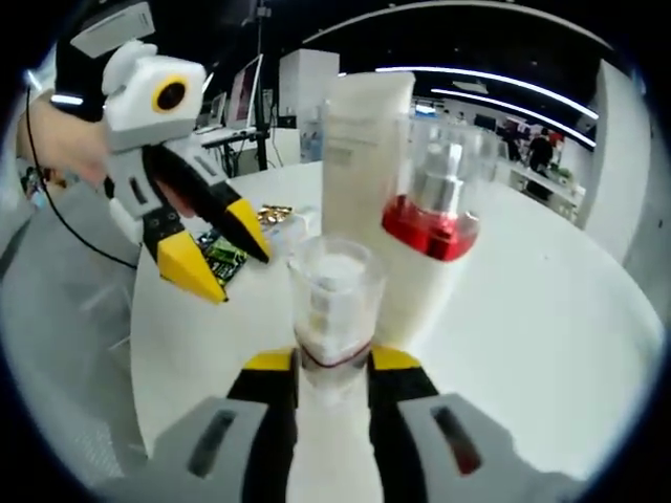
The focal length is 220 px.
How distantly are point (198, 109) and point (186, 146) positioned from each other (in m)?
0.032

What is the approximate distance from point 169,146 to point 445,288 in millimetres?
199

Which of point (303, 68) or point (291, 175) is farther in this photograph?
point (303, 68)

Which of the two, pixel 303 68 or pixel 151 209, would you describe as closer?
pixel 151 209

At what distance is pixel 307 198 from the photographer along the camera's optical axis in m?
0.425

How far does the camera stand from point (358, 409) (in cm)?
12.3

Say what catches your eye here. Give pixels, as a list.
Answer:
- small clear-capped bottle (334, 305)

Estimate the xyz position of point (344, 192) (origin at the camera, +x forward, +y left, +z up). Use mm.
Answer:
(114, -6, 31)

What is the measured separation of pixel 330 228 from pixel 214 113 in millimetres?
1763

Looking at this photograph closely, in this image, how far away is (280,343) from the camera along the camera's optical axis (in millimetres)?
168

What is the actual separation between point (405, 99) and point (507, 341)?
23.0 centimetres

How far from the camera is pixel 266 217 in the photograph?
1.162 feet

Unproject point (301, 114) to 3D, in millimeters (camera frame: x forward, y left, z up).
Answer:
(3952, 675, 2846)

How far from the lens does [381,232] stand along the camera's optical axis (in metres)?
0.091

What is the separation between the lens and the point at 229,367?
0.470 ft

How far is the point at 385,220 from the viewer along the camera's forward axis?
0.089 meters

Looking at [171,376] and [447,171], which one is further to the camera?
[171,376]

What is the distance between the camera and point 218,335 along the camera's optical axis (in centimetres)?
16.7
